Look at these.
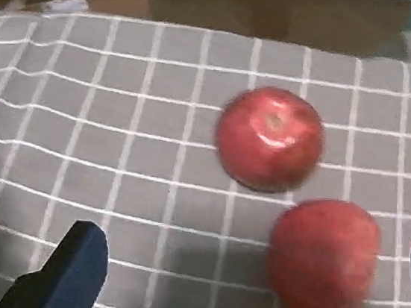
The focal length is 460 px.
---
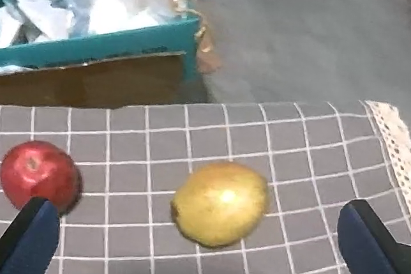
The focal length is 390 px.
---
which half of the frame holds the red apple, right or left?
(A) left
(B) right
A
